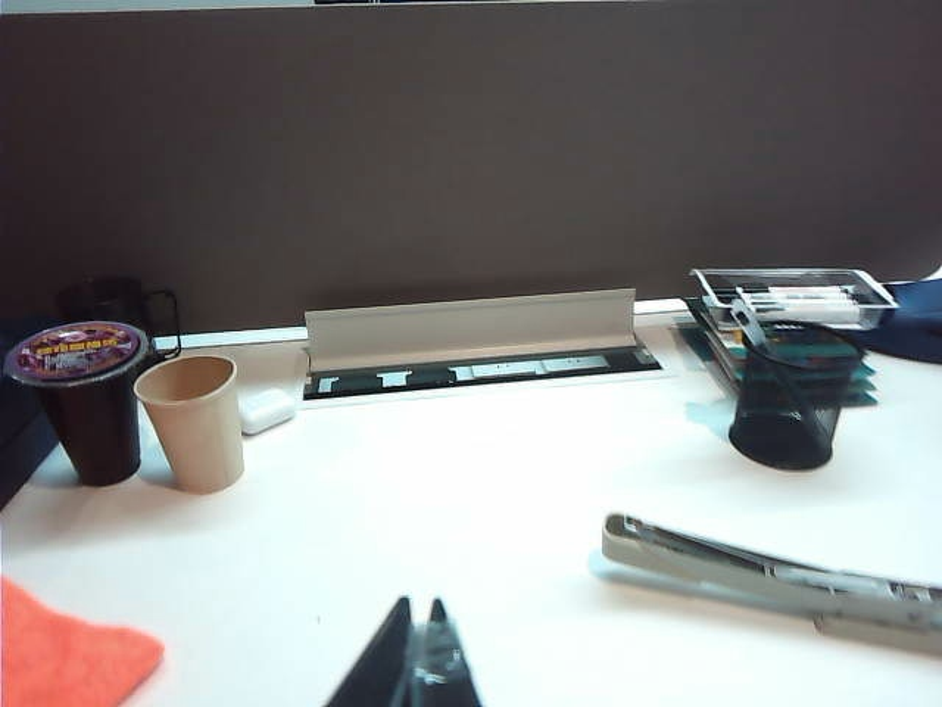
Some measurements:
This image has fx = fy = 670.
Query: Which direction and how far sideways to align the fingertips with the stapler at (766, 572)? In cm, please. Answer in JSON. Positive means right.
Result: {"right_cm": 18.1}
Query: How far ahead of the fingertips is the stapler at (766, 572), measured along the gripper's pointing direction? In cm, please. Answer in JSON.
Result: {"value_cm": 23.5}
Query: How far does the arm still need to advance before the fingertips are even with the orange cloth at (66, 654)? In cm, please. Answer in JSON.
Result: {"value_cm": 18.5}
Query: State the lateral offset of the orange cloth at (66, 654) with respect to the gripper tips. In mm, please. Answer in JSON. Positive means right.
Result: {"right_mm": -231}
